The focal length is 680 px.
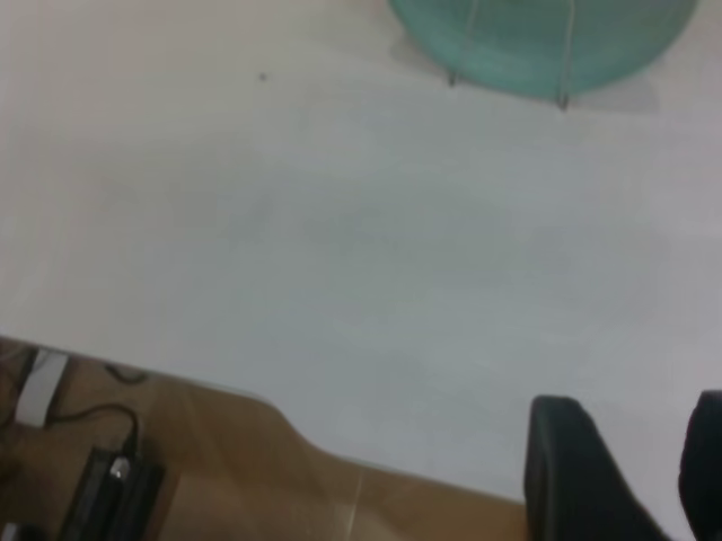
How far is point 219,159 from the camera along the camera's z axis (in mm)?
518

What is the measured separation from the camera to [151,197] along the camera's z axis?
1.679 feet

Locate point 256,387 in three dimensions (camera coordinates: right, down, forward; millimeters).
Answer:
(-65, 73, 454)

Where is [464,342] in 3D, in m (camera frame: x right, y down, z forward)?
(0.072, 0.043, 0.452)

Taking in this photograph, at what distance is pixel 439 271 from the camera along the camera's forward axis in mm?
471

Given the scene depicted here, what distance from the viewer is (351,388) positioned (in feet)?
1.470

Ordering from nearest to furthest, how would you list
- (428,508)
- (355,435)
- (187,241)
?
(355,435) < (187,241) < (428,508)

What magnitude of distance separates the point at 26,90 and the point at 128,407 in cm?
94.7

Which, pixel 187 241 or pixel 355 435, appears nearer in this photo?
pixel 355 435

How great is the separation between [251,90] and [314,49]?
6.1 centimetres

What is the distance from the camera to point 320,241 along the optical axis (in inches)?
19.17

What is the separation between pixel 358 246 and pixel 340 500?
908 mm

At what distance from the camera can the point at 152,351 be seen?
0.470 m

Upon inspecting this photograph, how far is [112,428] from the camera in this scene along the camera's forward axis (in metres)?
1.373

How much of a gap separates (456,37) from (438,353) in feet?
0.764

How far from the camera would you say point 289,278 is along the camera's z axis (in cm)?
47.9

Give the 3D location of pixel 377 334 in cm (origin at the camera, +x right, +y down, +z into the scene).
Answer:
(1.5, 3.9, 46.0)

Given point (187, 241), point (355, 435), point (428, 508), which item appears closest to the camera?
point (355, 435)

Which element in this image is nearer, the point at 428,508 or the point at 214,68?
the point at 214,68

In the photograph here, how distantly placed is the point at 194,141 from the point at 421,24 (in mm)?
190

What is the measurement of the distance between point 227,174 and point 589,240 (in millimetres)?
264

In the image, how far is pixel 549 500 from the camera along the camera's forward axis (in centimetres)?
9.4

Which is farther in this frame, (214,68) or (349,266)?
(214,68)
